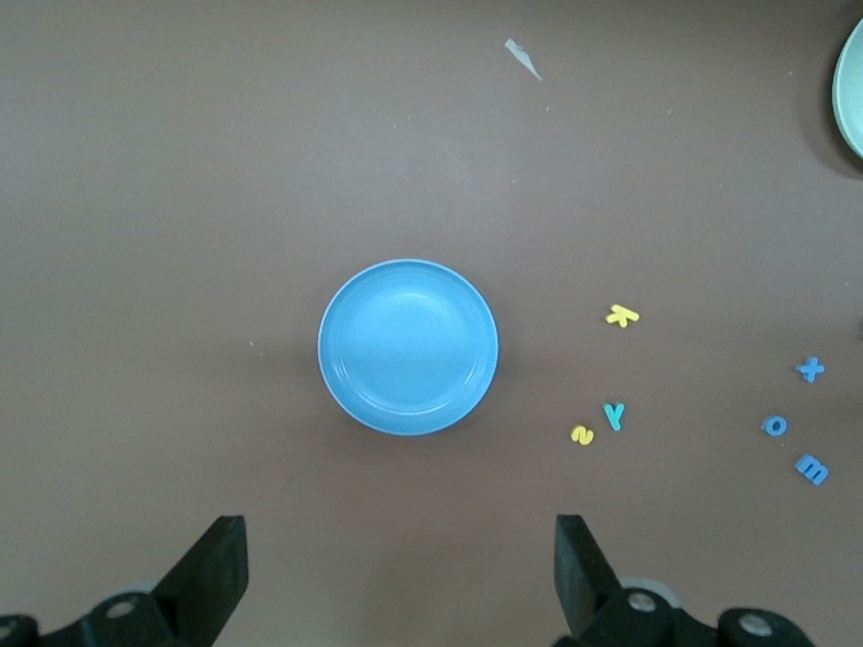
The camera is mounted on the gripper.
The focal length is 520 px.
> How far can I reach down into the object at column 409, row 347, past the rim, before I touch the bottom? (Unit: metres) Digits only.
0.02
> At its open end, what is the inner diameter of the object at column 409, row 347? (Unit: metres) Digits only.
0.18
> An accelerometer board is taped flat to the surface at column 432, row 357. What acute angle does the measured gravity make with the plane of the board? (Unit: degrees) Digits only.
89
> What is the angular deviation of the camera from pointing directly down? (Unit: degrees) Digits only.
8
